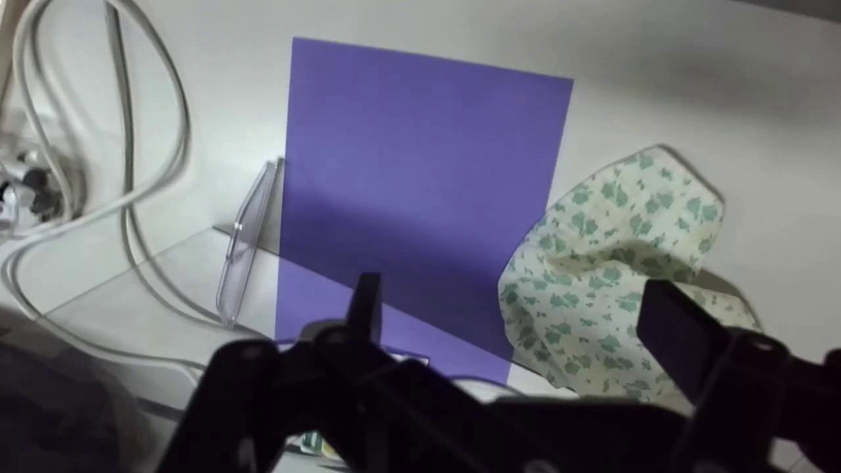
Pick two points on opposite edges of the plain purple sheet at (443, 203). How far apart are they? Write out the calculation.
Real size ≈ 24.9 cm
Edge pixels: (284, 177), (537, 219)
Size in pixels = √((537 − 284)² + (219 − 177)²) = 256 px
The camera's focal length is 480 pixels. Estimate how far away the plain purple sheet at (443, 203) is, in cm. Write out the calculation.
Depth = focal length × real size / size in pixels = 480 × 24.9 / 256 = 46.7 cm
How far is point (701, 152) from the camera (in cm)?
42.1
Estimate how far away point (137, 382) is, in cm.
33.3
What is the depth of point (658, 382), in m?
0.490
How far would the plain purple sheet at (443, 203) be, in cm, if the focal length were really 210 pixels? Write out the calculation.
Depth = focal length × real size / size in pixels = 210 × 24.9 / 256 = 20.4 cm
